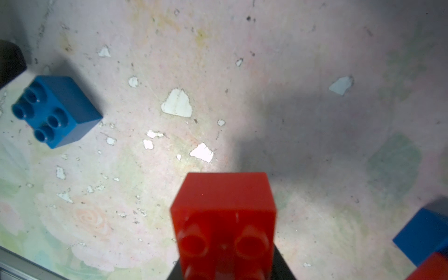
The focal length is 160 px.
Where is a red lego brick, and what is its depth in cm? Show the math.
Pixel: (223, 207)
Opposite edges: (173, 226), (274, 226)
Span in the image = 274 - 173 = 101 px
Actual span ≈ 3.6 cm
Distance = focal length · actual span / span in the image = 160 · 3.6 / 101 = 5.7 cm
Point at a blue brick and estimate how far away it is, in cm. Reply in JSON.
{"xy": [53, 105], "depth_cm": 9.4}
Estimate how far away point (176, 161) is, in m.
0.12
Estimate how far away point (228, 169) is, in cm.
11.7
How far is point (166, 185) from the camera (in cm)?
12.8
